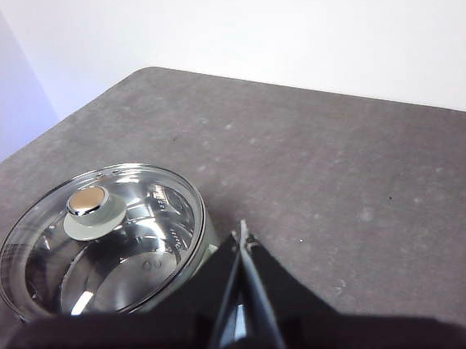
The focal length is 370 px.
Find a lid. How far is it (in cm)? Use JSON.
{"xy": [69, 266], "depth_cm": 51.2}
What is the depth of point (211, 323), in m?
0.07
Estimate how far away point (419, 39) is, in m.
0.70
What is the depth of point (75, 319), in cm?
5.6
